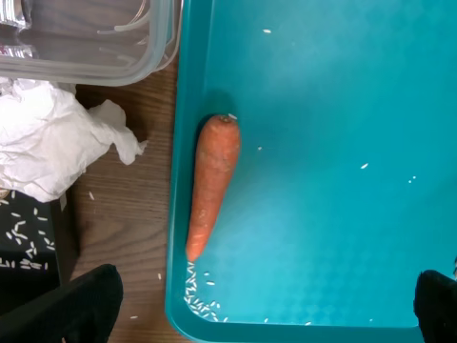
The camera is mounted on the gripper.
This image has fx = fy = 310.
[request] lateral delta fingertips to the teal tray located at x=377, y=90
Round it.
[reply] 8 centimetres to the right
[request] lateral delta fingertips to the orange carrot located at x=218, y=146
Round it.
[reply] 3 centimetres to the left
[request] Is the gripper going to be short of the teal tray located at x=377, y=90 even after moving 8.3 centimetres in the direction it points?
[reply] yep
[request] Forward distance along the tool axis, fingertips to the orange carrot located at x=218, y=146? Round it.
[reply] 12 centimetres
[request] Which vertical way does the arm shift, in its camera's picture, to aim straight at the teal tray located at x=377, y=90?
[reply] up
